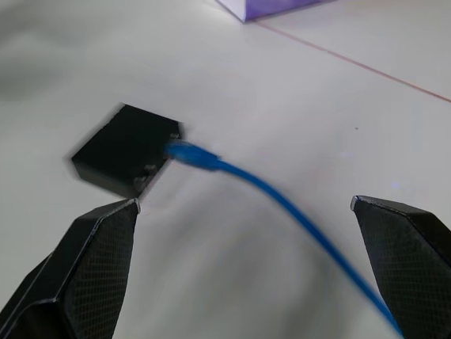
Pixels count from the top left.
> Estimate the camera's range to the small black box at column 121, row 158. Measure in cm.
17.5 centimeters
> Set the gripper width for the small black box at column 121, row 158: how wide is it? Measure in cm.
5.6 centimeters
